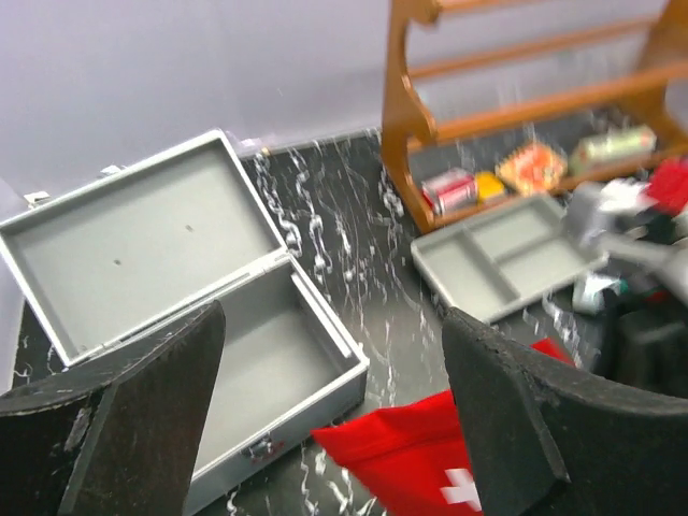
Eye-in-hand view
### Would tapping the white cross at x=462, y=491 from the left move it closer to the middle of the image?
No

### Suppose the image is mirrored so that its left and right trade places. Is the white cross at x=462, y=491 then on the left or right side?
Left

